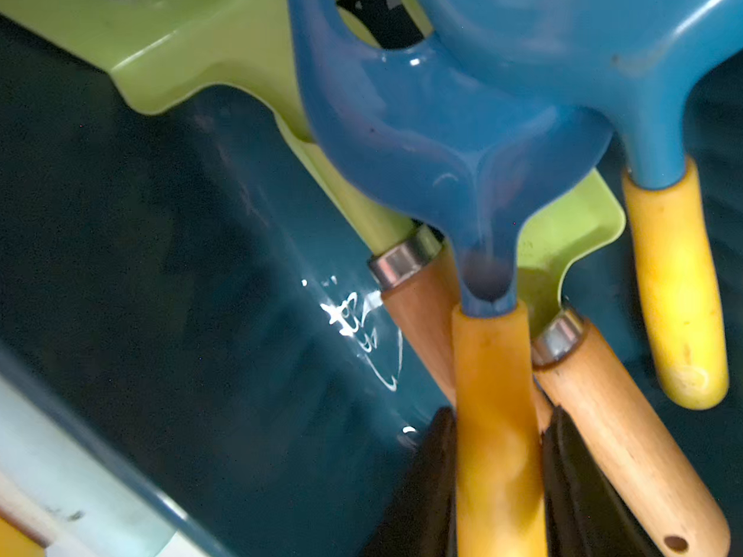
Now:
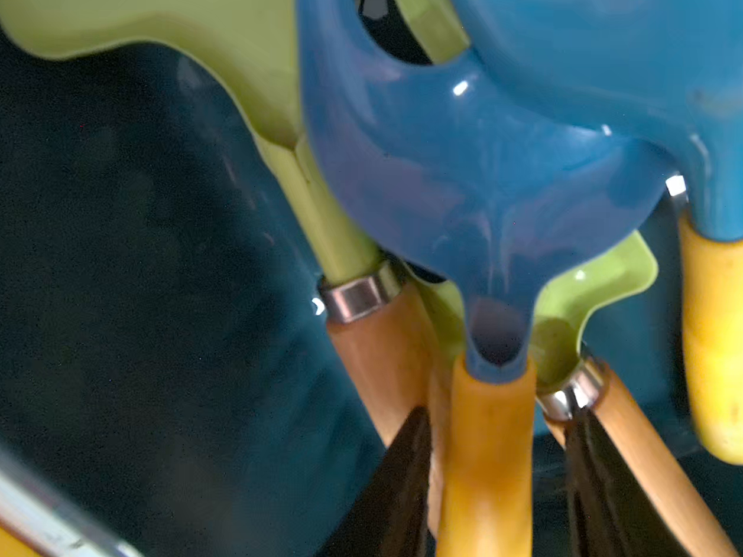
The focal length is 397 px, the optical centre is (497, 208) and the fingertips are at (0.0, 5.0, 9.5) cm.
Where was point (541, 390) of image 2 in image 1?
[532, 336]
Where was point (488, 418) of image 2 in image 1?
[484, 348]
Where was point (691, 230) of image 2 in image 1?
[630, 182]
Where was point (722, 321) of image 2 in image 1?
[664, 261]
